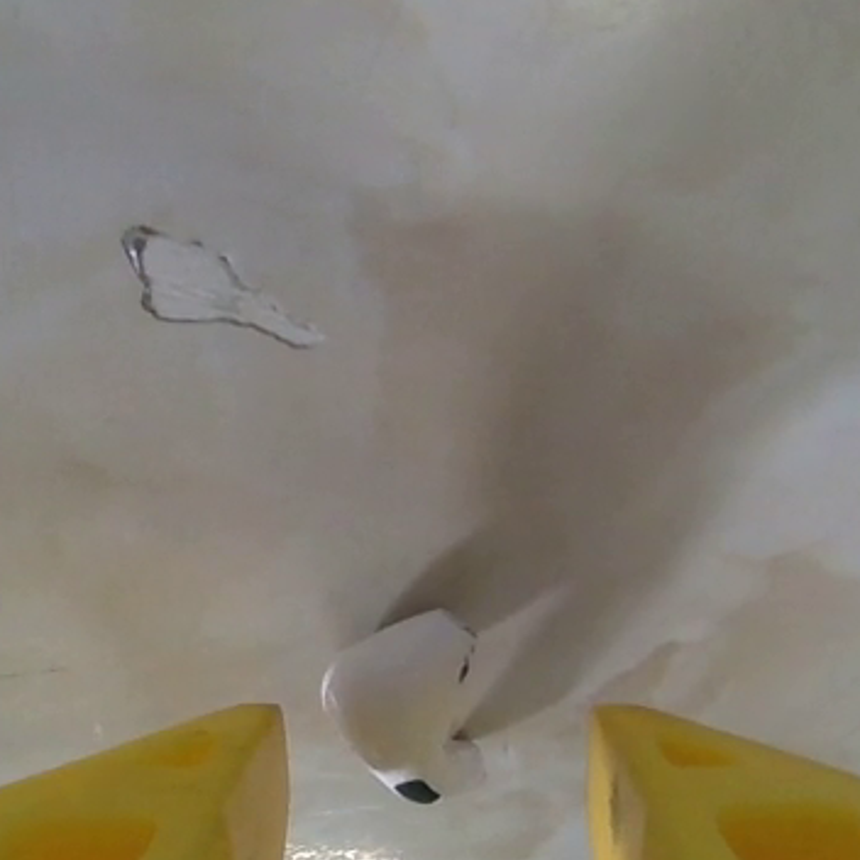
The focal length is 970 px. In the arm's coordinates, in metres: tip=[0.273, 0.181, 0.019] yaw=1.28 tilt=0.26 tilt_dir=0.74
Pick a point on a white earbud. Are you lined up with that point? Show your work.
White earbud: pixel (404, 692)
Spot straight below the gripper: (426, 705)
Error right in the image ≈ -0.002 m
Error up in the image ≈ 0.002 m
Image right, in the arm's axes = (cos(yaw), sin(yaw)) = (cos(1.28), sin(1.28)) = (0.287, 0.958)
Image up, in the arm's axes = (-sin(yaw), cos(yaw)) = (-0.958, 0.287)
Move = error right × image right + error up × image up = -0.002 × (0.287, 0.958) + 0.002 × (-0.958, 0.287) = (-0.002, -0.001) m
Target = tip + move = (0.273, 0.181) + (-0.002, -0.001) = (0.271, 0.180) m
Length of the move = √((-0.002)² + (-0.001)²) = 0.002 m
Lined up (within 0.02 m)? 0.002 < 0.02, so yes
